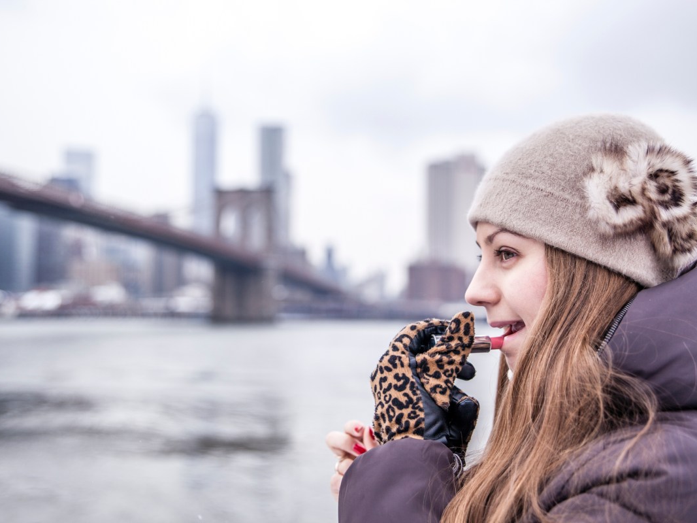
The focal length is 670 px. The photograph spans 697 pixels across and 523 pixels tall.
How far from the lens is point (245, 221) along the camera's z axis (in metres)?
33.3

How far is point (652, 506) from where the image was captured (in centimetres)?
51

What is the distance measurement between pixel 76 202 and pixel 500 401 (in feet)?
60.5

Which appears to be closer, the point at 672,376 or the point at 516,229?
the point at 672,376

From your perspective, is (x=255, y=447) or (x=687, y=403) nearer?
(x=687, y=403)

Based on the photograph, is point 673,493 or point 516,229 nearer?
point 673,493

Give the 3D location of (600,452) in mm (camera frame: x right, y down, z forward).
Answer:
(210, 158, 562)

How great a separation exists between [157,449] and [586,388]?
173 inches

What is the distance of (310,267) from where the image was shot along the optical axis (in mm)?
41992

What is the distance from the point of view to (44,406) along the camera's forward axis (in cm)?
653

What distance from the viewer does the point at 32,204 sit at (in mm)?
17379

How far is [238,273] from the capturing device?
27157 millimetres

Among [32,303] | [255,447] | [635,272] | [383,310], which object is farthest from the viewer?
[32,303]

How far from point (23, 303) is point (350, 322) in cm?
2220

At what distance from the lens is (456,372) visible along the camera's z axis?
2.32 feet

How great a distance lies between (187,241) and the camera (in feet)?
67.7

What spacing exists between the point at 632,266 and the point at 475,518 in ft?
0.93

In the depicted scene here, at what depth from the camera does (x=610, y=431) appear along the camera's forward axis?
595 mm

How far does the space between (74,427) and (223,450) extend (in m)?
1.61

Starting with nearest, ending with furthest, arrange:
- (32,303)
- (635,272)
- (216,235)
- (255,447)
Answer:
1. (635,272)
2. (255,447)
3. (216,235)
4. (32,303)

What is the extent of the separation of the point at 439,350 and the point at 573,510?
0.21 meters

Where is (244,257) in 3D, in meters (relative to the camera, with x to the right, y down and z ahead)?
(-3.75, -0.13, 24.38)

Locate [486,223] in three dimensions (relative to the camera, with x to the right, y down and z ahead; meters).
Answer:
(0.15, -0.04, 0.75)
